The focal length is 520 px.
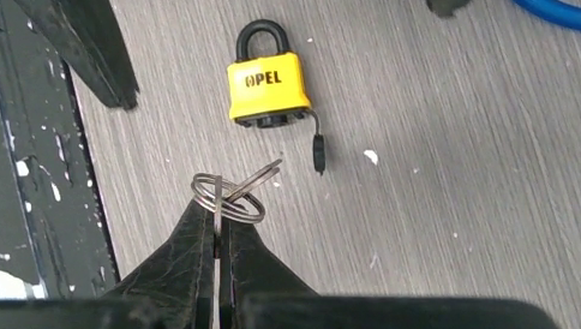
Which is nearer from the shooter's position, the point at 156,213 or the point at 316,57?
the point at 316,57

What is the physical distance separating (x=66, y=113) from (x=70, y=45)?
0.29 meters

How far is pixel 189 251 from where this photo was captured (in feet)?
0.33

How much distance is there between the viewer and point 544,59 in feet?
1.03

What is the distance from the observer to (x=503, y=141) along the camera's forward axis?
0.32 m

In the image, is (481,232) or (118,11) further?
(118,11)

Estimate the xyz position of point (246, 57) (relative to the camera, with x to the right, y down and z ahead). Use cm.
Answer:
(-2.9, -6.8, 32.8)

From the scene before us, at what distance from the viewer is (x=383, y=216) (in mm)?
333

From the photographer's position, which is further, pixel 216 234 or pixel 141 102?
pixel 141 102

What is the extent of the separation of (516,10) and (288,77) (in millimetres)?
137

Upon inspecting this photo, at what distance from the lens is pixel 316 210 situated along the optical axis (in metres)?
0.34

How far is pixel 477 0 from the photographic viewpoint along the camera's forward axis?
0.32m

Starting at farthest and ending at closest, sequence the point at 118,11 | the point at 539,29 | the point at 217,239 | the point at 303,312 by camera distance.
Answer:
the point at 118,11 > the point at 539,29 > the point at 217,239 > the point at 303,312

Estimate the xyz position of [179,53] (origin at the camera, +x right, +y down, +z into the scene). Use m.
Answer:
(-0.077, -0.076, 0.349)

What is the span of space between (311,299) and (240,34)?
12.13 inches

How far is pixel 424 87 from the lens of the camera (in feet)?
1.06

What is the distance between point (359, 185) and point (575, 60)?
0.14 m

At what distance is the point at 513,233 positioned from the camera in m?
0.32

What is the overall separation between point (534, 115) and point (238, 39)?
7.14 inches

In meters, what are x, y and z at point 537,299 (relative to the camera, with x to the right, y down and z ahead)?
(0.142, 0.079, 0.321)

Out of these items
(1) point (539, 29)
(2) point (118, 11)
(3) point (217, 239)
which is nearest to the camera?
(3) point (217, 239)

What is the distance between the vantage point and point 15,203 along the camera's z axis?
0.37 metres

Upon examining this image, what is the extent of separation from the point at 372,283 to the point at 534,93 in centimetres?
14.8
